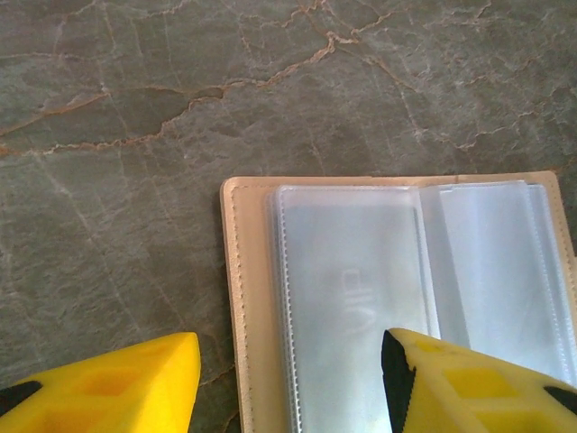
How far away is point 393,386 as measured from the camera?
82 millimetres

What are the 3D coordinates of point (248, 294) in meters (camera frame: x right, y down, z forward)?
(-0.011, 0.023, 0.108)

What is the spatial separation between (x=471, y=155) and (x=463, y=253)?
0.049m

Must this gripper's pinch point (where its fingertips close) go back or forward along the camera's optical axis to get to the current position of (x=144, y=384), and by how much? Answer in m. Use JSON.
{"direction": "back", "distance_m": 0.028}

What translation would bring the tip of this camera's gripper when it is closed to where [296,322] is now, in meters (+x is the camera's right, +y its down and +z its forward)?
(0.003, -0.002, 0.015)

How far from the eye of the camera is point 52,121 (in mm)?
103

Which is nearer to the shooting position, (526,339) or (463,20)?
(526,339)

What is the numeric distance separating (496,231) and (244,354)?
0.114m

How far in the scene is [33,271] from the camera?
9.5cm

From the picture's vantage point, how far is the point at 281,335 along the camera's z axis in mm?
110

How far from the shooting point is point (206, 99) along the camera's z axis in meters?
0.120

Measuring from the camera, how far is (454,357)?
72 millimetres

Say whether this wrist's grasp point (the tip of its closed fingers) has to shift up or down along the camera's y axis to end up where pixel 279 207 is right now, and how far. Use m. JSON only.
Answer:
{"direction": "up", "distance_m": 0.038}

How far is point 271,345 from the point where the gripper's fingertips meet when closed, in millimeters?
16

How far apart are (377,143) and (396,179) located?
0.017m

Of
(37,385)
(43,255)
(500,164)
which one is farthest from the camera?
(500,164)

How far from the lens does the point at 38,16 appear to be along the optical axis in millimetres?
106

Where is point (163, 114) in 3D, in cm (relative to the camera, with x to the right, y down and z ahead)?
(-3.9, -3.3, 11.4)

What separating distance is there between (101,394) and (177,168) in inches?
2.63

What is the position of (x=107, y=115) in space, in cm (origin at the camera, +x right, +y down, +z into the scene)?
(-5.4, -3.1, 10.8)

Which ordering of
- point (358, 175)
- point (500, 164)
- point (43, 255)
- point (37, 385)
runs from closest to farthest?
1. point (37, 385)
2. point (43, 255)
3. point (358, 175)
4. point (500, 164)

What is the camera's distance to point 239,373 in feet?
0.341

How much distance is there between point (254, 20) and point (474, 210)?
114mm

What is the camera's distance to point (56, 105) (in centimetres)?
10.4

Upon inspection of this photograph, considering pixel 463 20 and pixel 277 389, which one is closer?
pixel 277 389

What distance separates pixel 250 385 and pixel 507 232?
0.122 m
